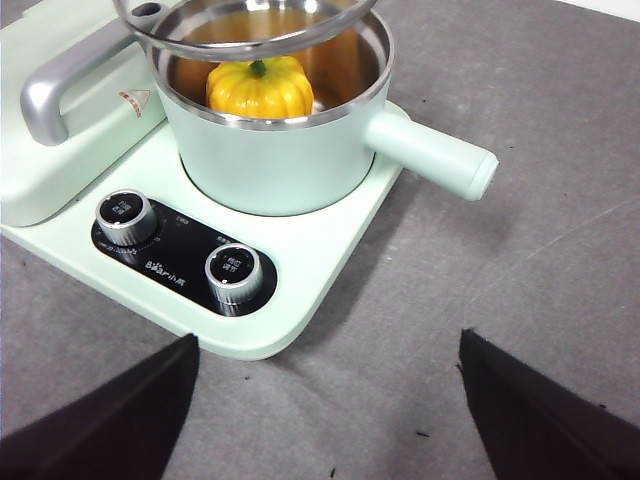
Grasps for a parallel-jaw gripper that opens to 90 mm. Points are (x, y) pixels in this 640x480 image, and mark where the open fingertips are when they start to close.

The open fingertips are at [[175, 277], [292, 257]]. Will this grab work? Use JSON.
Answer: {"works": true}

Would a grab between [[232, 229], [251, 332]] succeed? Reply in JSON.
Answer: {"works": false, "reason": "blocked"}

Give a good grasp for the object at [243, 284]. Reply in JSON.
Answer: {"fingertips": [[171, 288], [298, 268]]}

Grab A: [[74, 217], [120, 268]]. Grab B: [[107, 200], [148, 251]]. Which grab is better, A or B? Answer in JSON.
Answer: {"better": "B", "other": "slips"}

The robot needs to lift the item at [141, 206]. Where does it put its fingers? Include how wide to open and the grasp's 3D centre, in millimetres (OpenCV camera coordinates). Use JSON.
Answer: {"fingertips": [[91, 194], [164, 260]], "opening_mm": 81, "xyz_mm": [-135, -8, 302]}

